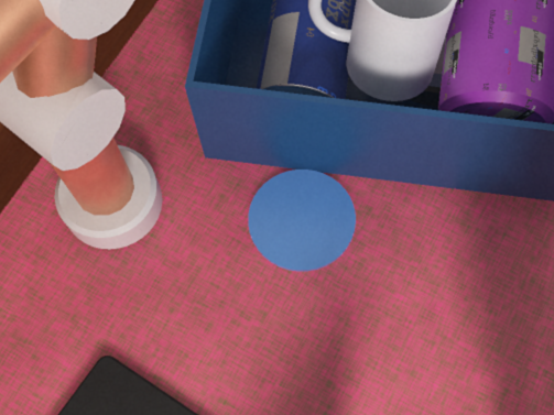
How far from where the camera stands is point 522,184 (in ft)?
2.134

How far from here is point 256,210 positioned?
67.4 centimetres

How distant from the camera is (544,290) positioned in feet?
2.112

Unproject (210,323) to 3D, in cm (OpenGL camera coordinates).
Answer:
(-5.2, -9.1, -64.5)

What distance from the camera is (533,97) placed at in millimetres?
576

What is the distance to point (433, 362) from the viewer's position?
2.055 ft

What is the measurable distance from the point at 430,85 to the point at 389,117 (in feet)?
0.378

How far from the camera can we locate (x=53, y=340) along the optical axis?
64.5cm

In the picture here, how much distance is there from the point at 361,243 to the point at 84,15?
0.314 meters

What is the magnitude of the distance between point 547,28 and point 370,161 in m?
0.168

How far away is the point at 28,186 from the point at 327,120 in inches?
10.52

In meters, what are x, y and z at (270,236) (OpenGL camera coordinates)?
(-0.005, -0.023, -0.666)

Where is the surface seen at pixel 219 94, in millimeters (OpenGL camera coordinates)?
(-41, 82, -589)

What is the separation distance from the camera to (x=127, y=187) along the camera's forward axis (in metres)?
0.634

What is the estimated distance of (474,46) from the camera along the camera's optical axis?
0.594 metres

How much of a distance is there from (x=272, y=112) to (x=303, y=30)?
90 millimetres

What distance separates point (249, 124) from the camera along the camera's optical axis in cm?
62.8
